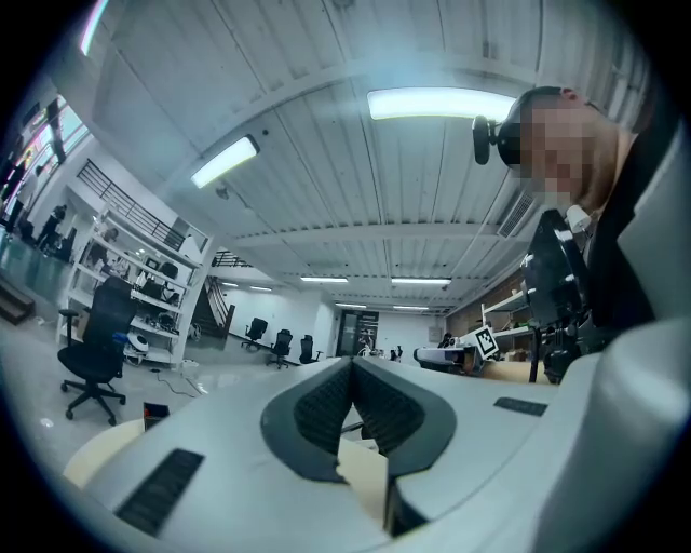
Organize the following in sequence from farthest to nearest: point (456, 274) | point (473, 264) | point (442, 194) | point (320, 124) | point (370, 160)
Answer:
point (456, 274), point (473, 264), point (442, 194), point (370, 160), point (320, 124)

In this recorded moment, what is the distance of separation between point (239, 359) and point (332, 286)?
3.408 m

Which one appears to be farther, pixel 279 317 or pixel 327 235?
pixel 279 317

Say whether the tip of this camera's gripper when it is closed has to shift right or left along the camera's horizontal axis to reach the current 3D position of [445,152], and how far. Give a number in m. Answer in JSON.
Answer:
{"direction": "right", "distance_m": 0.894}

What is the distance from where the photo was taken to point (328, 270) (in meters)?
4.234

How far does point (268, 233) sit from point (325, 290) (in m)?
2.737

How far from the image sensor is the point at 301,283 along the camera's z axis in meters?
4.893

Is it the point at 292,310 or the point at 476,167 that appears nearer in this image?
the point at 476,167

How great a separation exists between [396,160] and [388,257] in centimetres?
199.4

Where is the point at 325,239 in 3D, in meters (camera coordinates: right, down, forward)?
(-0.371, -0.580, 2.584)

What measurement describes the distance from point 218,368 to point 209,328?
8.611 feet

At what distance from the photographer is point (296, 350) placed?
4.579m

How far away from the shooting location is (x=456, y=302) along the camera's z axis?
470.4cm

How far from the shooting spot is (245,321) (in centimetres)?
506.3

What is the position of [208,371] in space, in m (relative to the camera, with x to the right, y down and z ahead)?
(-2.719, 1.875, 2.321)

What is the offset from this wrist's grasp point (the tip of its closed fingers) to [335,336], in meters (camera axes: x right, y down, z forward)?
(-0.470, 2.095, 5.360)

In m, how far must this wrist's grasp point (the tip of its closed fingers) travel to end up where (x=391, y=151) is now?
1.751

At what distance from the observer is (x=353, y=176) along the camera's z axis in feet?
5.366

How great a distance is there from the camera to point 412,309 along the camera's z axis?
522.9 cm

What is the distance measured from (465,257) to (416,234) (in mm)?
1442

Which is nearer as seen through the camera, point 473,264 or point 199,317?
point 473,264

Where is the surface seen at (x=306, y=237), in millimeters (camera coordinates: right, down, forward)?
(-718, -645, 2674)

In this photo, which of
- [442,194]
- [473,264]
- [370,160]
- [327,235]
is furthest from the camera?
[473,264]

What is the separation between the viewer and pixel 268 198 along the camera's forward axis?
206.5cm

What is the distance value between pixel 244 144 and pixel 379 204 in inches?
62.70

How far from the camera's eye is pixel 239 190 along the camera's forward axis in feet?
6.365

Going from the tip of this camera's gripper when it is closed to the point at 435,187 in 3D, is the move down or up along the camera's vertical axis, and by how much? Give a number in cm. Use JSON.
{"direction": "up", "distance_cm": 103.0}
